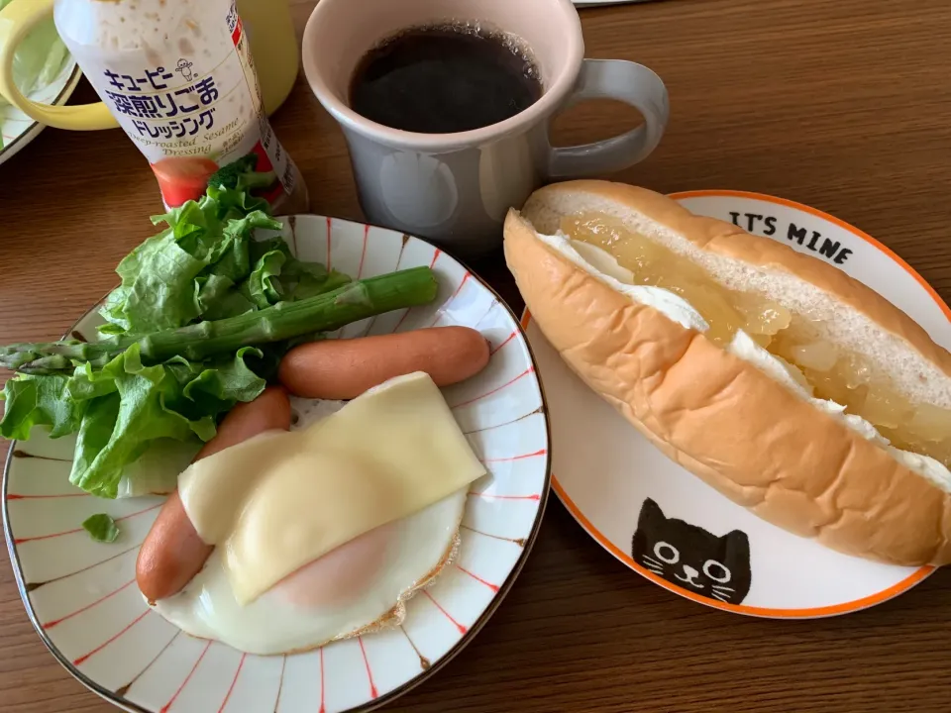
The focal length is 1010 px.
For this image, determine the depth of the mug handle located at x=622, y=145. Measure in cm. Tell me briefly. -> The camera sees the mug handle located at x=622, y=145 at a depth of 38 cm.
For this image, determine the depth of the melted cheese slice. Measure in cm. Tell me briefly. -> The camera sees the melted cheese slice at a depth of 34 cm.
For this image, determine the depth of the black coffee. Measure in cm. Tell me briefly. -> The camera sees the black coffee at a depth of 39 cm.
